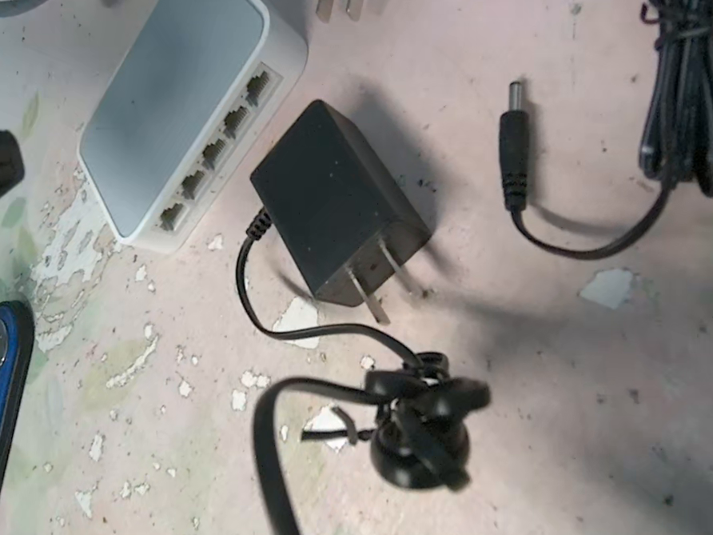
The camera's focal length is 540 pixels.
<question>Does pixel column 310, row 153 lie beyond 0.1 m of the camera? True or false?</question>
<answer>True.</answer>
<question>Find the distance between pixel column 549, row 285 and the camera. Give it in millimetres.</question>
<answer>148 mm.</answer>
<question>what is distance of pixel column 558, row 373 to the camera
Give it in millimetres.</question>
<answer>144 mm.</answer>
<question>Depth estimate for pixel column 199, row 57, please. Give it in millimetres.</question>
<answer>208 mm.</answer>
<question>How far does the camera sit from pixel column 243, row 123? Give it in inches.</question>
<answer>8.3 in.</answer>
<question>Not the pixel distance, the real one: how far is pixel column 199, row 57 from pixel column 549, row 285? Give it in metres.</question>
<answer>0.150 m.</answer>
